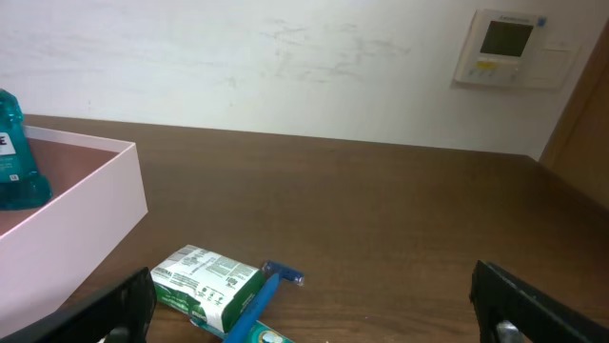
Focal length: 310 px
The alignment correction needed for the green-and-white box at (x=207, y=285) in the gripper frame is 7.6 cm to the left and 11.6 cm down.
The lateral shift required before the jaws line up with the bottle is 30.9 cm to the left.
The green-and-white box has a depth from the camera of 24.8 cm.
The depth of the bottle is 34.1 cm.
